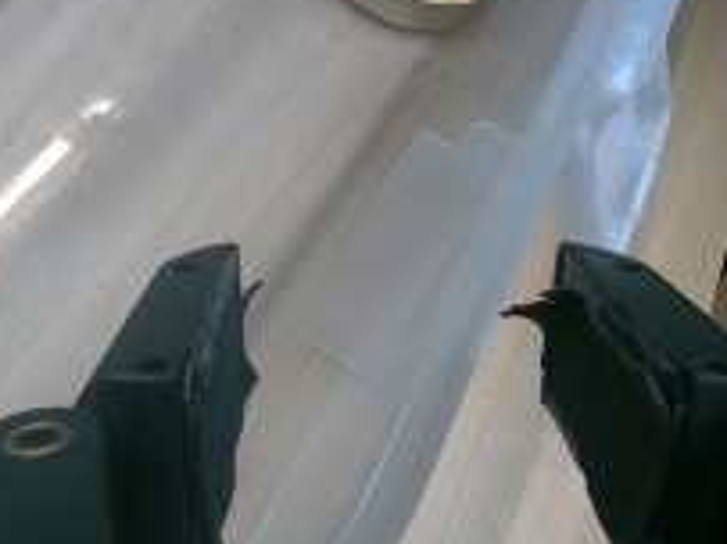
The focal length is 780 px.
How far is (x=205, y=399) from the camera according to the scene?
8.3 cm

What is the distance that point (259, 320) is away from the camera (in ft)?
0.708

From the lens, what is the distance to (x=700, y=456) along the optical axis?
0.080 meters

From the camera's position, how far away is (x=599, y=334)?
0.096 m

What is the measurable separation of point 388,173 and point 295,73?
4.7 centimetres

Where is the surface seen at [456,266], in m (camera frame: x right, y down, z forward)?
(0.015, -0.001, 0.125)

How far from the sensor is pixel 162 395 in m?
0.077

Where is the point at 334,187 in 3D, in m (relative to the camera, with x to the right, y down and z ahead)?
(-0.009, -0.026, 0.246)

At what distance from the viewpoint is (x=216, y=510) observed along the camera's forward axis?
84 mm

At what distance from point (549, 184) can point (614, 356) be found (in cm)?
4.9

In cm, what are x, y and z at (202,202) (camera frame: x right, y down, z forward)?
(-4.7, -2.0, 22.8)

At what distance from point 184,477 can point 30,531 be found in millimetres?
20

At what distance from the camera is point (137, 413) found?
0.077 metres

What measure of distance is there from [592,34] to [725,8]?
233mm

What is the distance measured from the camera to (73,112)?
0.230 metres

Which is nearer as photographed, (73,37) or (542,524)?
(542,524)

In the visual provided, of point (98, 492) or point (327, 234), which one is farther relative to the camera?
point (327, 234)

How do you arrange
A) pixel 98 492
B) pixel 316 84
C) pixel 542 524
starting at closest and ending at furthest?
1. pixel 98 492
2. pixel 542 524
3. pixel 316 84

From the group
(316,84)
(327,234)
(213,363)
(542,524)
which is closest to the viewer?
(213,363)

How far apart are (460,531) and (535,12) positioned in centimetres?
20.8

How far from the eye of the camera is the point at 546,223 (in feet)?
0.871

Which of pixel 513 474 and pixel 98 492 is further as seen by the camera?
pixel 513 474
